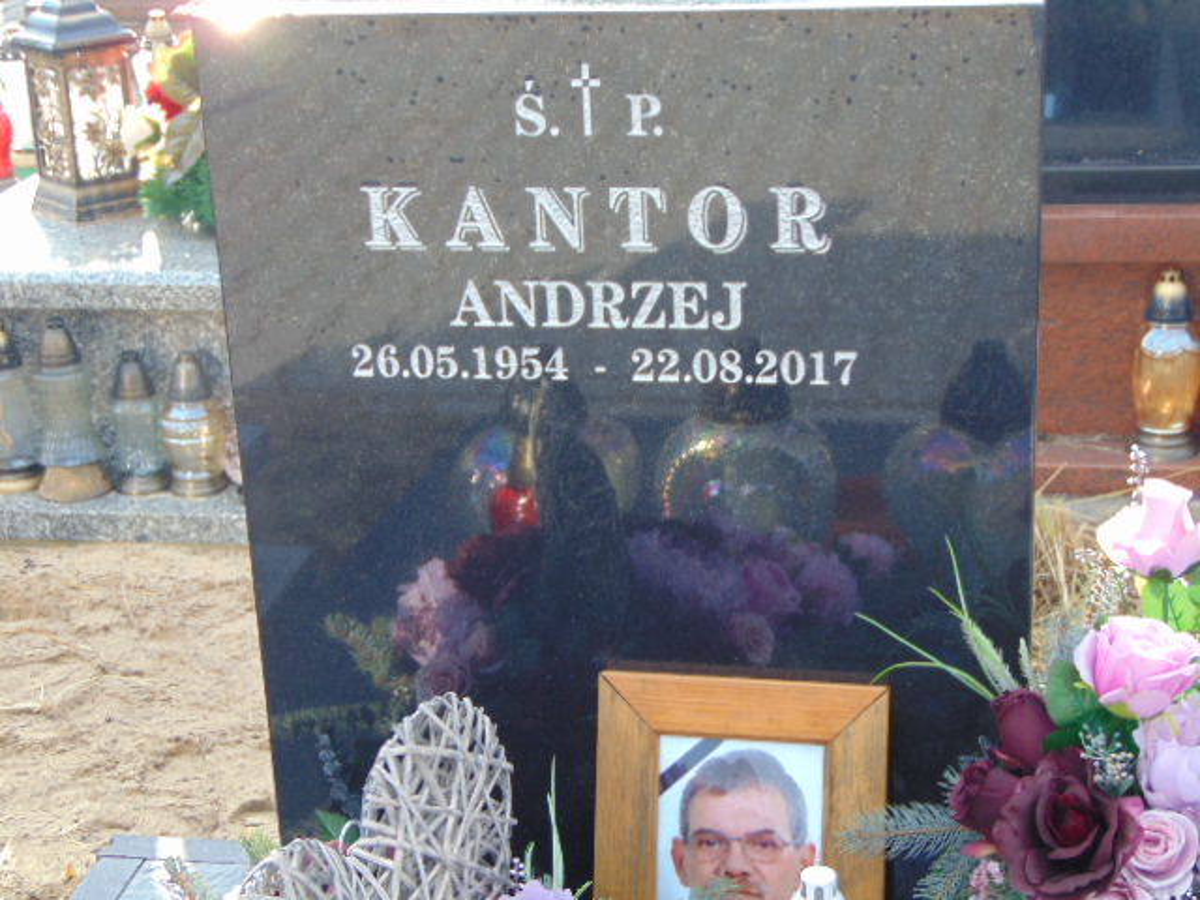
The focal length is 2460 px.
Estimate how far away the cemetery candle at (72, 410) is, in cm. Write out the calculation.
Endpoints: (58, 318), (65, 503)
Actual span ≈ 28.8 cm
Apparent span = √((65 − 58)² + (503 − 318)²) = 185 px
Distance = focal length × actual span ÷ apparent span = 2460 × 28.8 ÷ 185 = 383.0 cm
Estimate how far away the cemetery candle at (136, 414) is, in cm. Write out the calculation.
Endpoints: (123, 352), (143, 496)
Actual span ≈ 22.8 cm
Apparent span = √((143 − 123)² + (496 − 352)²) = 145 px
Distance = focal length × actual span ÷ apparent span = 2460 × 22.8 ÷ 145 = 386.8 cm
